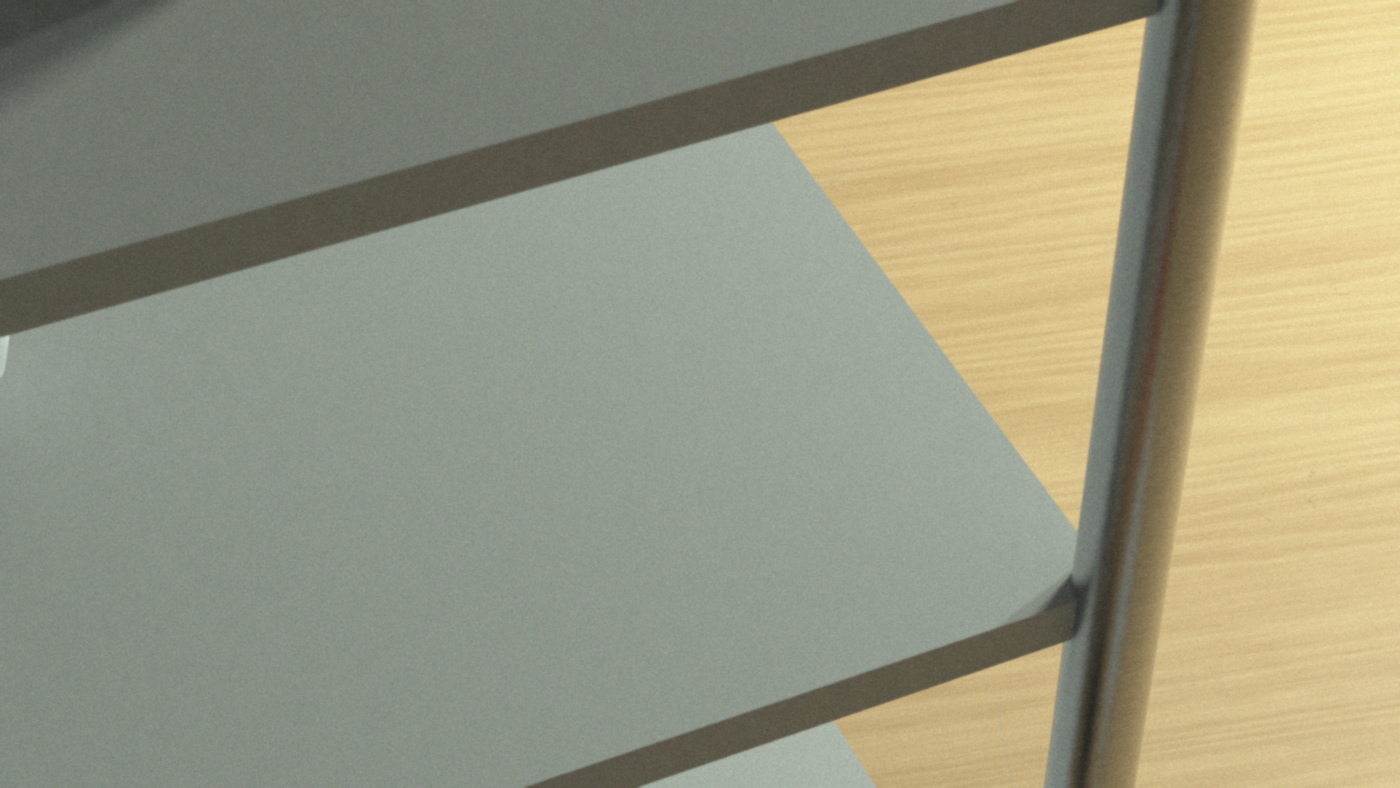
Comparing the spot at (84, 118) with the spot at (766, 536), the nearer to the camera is the spot at (84, 118).
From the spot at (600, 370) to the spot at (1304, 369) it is 47.4 cm.
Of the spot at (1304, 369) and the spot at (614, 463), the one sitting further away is the spot at (1304, 369).
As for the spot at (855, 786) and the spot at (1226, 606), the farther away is the spot at (1226, 606).
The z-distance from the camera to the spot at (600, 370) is 66.4 cm.
